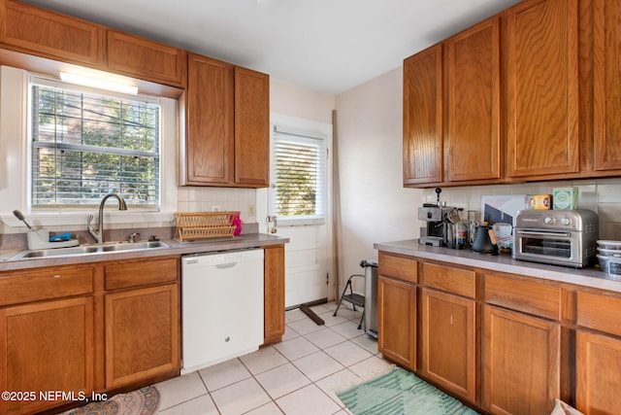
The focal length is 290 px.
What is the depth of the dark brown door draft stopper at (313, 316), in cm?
319.0
